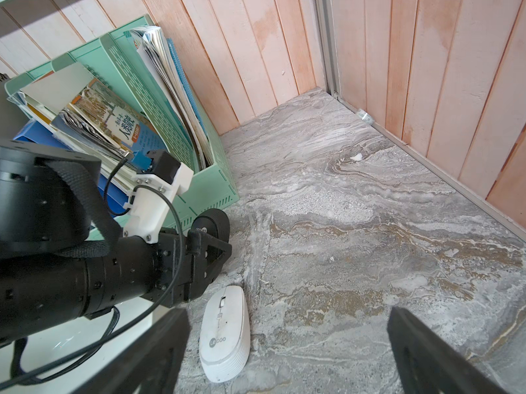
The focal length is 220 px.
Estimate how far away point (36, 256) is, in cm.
15.2
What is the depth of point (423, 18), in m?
0.322
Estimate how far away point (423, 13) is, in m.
0.318
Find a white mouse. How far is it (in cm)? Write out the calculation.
Location: (224, 335)
Endpoints: (200, 333), (249, 333)
Size in pixels = 249 - 200 = 49 px
Real size ~ 6.0 cm
Distance from the camera = focal length * real size / size in pixels = 220 * 6.0 / 49 = 26.9 cm
